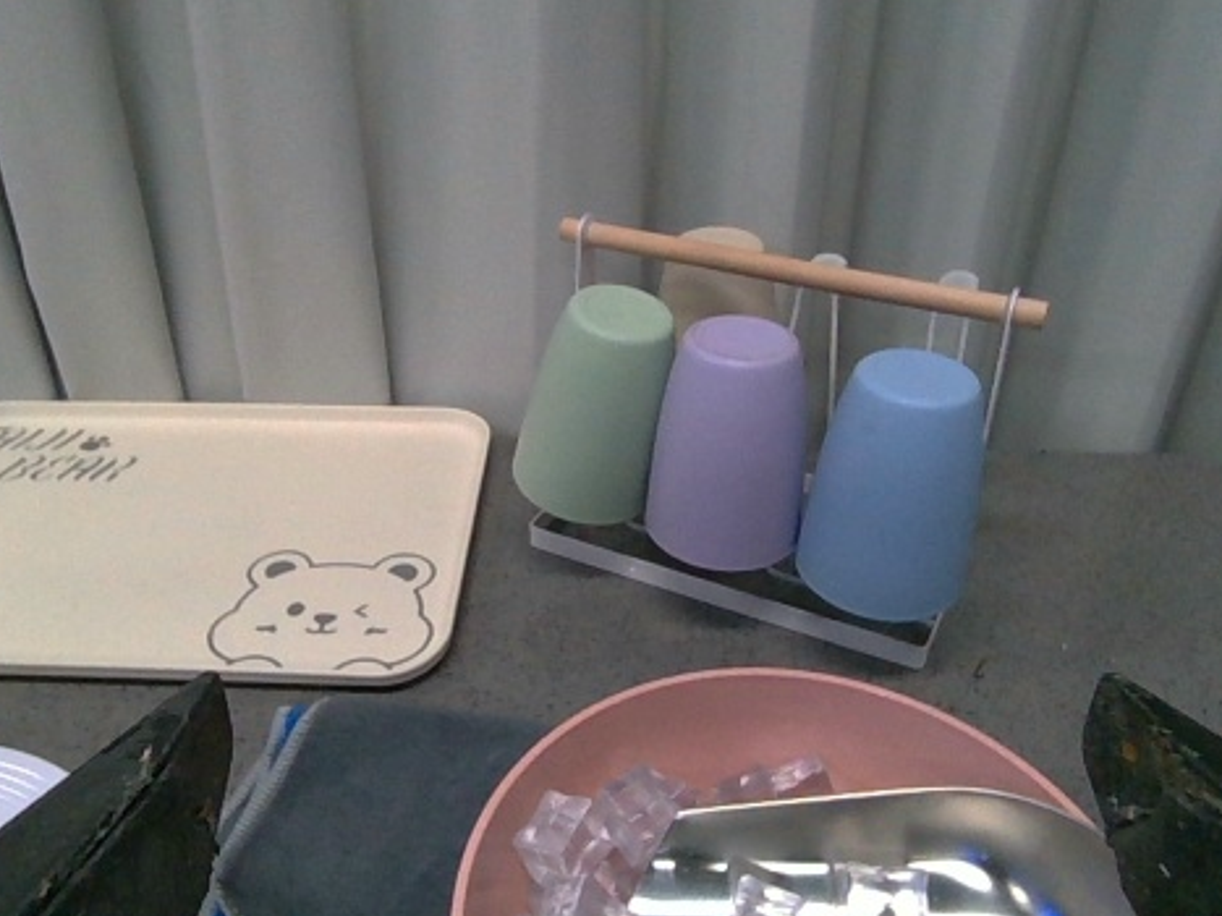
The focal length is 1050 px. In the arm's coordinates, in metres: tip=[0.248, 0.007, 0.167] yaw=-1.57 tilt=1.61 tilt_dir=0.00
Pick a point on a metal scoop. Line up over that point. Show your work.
Metal scoop: pixel (1011, 864)
Where the gripper would land: below the picture
Gap right in the picture ~ 0.121 m
Gap up in the picture ~ 0.135 m
Picture right, in the arm's axes = (cos(yaw), sin(yaw)) = (cos(-1.57), sin(-1.57)) = (0.001, -1.000)
Picture up, in the arm's axes = (-sin(yaw), cos(yaw)) = (1.000, 0.001)
Move = gap right * picture right + gap up * picture up = 0.121 * (0.001, -1.000) + 0.135 * (1.000, 0.001) = (0.135, -0.121) m
Target = tip + move = (0.248, 0.007) + (0.135, -0.121) = (0.383, -0.114) m
Distance to move = sqrt(0.135**2 + (-0.121)**2) = 0.181 m
Lined up before the move (within 0.02 m)? 0.181 >= 0.02, so no
